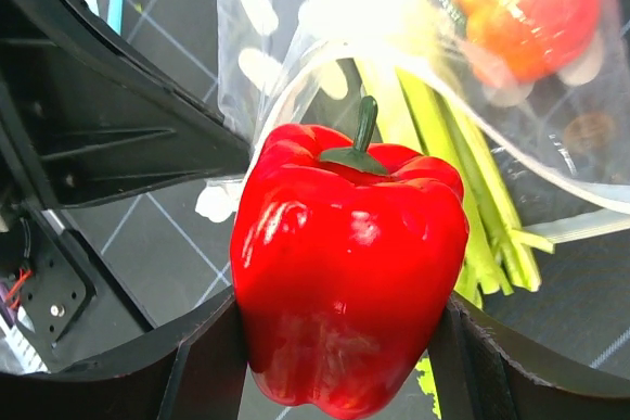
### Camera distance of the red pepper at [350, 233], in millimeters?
It's about 103 mm away.

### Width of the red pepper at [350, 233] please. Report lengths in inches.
2.4 in wide.

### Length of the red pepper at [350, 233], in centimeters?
About 8.7 cm.

